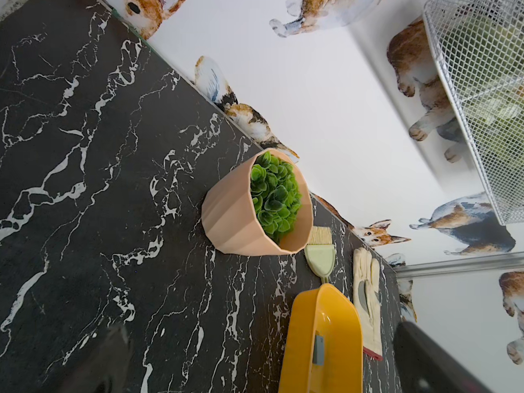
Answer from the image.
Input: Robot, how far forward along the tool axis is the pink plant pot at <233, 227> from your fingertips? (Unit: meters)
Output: roughly 0.223 meters
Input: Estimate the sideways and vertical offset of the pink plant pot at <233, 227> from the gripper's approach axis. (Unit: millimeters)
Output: 40 millimeters left and 116 millimeters down
